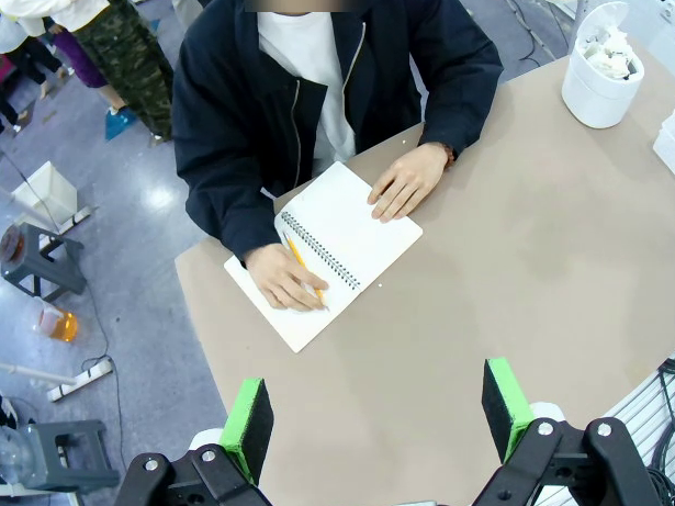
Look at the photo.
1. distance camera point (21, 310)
Estimated at 1.901 metres.
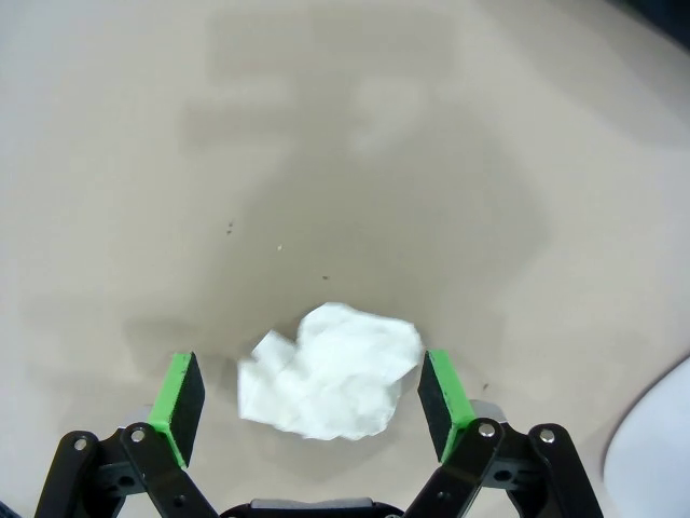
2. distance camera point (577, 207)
Estimated at 0.128 metres.
